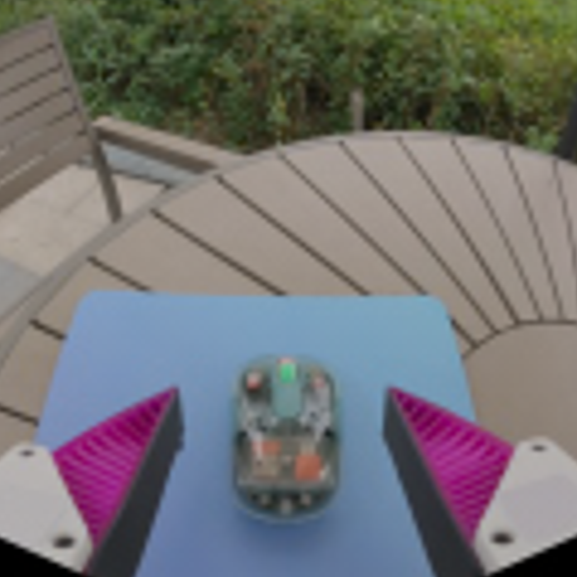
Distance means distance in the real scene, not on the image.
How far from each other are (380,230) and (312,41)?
4.818 feet

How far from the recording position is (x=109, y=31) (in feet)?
5.420

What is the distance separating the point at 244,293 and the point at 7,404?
185 millimetres

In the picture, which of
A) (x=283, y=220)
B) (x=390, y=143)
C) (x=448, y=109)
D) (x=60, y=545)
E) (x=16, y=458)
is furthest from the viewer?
(x=448, y=109)

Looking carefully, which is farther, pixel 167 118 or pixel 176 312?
pixel 167 118

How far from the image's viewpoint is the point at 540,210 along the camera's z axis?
0.379 metres

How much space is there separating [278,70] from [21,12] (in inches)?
64.87

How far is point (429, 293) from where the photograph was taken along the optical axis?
304mm

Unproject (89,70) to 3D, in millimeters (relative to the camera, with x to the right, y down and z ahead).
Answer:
(-990, -1045, 1723)

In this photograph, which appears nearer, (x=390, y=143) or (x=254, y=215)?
(x=254, y=215)

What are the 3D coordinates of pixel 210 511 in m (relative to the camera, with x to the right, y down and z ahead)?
(-0.039, 0.117, 0.195)

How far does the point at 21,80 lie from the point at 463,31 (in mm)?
1387

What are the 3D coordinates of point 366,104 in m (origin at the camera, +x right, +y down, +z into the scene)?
(0.301, -0.700, 1.502)

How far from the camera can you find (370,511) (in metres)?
0.197

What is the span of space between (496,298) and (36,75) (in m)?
0.789

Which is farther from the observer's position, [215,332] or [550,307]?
[550,307]

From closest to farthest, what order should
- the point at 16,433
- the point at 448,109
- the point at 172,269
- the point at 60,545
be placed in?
the point at 60,545
the point at 16,433
the point at 172,269
the point at 448,109

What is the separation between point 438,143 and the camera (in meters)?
0.456

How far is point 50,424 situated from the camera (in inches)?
8.57

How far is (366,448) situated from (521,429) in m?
0.104

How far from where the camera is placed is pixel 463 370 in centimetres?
25.4

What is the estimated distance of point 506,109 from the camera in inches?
49.92

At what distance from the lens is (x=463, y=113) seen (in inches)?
52.56
